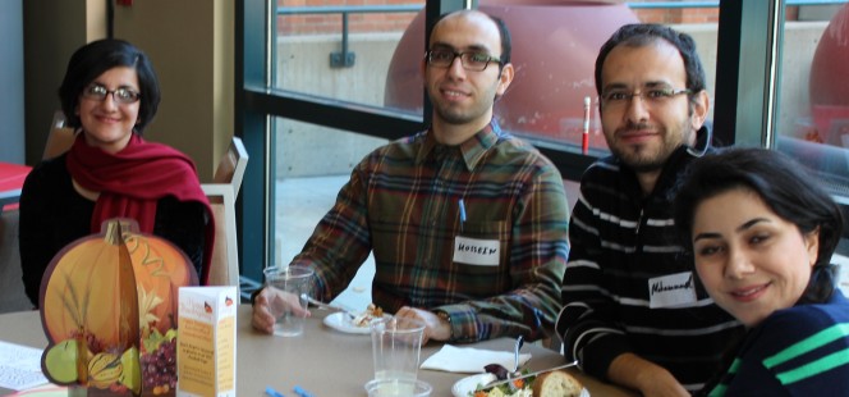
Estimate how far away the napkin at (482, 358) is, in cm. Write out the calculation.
Opposite edges: (420, 367), (532, 355)
Actual size: about 22.4 cm
Size in the image = sqrt((532 - 420)^2 + (367 - 355)^2) = 113 px
Focal length: about 1170 px
Distance = focal length * actual size / size in the image = 1170 * 22.4 / 113 = 231.9 cm
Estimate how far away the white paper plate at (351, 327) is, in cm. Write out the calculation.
Opposite edges: (323, 319), (372, 328)
Actual size: about 10.7 cm
Size in the image = sqrt((372 - 323)^2 + (328 - 319)^2) = 50 px
Distance = focal length * actual size / size in the image = 1170 * 10.7 / 50 = 250.4 cm
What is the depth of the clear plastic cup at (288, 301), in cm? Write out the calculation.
Opposite edges: (288, 265), (288, 336)
Actual size: about 15.1 cm
Size in the image = 336 - 265 = 71 px
Distance = focal length * actual size / size in the image = 1170 * 15.1 / 71 = 248.8 cm
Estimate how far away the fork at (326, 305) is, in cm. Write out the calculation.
Opposite edges: (301, 296), (358, 317)
Actual size: about 13.9 cm
Size in the image = sqrt((358 - 301)^2 + (317 - 296)^2) = 61 px
Distance = focal length * actual size / size in the image = 1170 * 13.9 / 61 = 266.6 cm
